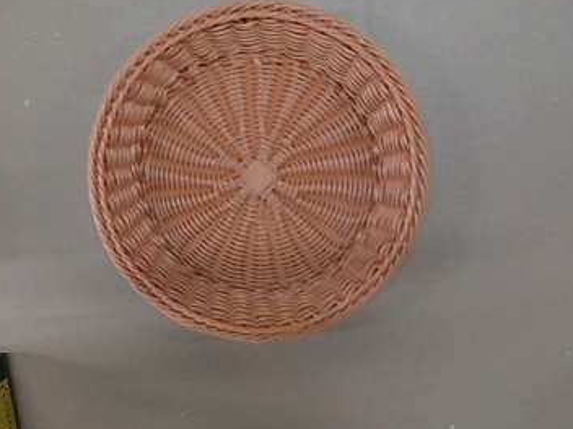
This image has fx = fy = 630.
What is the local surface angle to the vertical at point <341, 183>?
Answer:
88 degrees.
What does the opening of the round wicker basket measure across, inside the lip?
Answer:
27 cm.
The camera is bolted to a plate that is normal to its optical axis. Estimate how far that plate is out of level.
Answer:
8 degrees.
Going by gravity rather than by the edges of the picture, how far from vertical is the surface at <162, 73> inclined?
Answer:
31 degrees.
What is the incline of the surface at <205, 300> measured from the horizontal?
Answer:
60 degrees.
